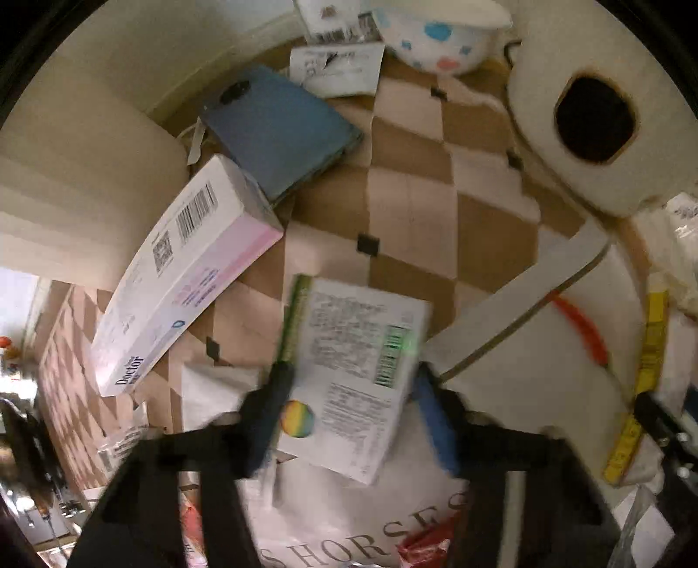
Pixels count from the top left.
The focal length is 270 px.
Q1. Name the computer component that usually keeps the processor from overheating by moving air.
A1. The cooling fan

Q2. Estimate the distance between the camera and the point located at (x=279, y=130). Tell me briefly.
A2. It's about 157 mm away.

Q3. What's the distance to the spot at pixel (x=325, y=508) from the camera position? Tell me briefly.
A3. Roughly 139 mm.

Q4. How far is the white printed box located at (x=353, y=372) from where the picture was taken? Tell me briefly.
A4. 119 mm or so.

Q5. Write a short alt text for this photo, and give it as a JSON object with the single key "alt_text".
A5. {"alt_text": "Wrist-camera view of dark gripper fingers near a white printed box on a cluttered, diamond-patterned surface"}

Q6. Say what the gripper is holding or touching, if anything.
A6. Possibly a white printed box between its fingers; contact is unclear

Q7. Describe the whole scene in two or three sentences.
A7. A gripper's dark fingers reach in from the bottom of the view over a cluttered surface with a brown and cream diamond pattern. Around a white printed box with a barcode are a longer white and pink box, a flat blue-grey item, a spotted bowl and a red chili-shaped object. Large pale objects stand at the upper left and upper right, and the word "HORSES" can be read near the bottom.

